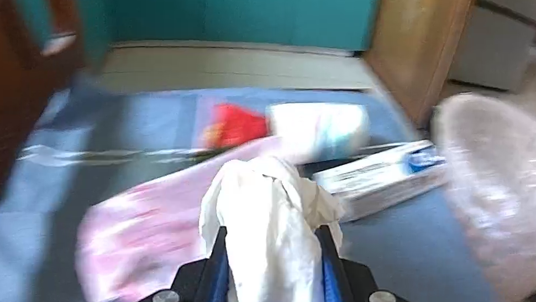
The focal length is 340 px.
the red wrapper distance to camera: 32 cm.
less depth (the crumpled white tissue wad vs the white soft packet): The crumpled white tissue wad.
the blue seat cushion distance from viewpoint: 28 cm.
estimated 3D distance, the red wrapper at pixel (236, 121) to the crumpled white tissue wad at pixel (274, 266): 23 cm.
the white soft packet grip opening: 10 cm.
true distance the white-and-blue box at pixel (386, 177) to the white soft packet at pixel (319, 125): 8 cm.
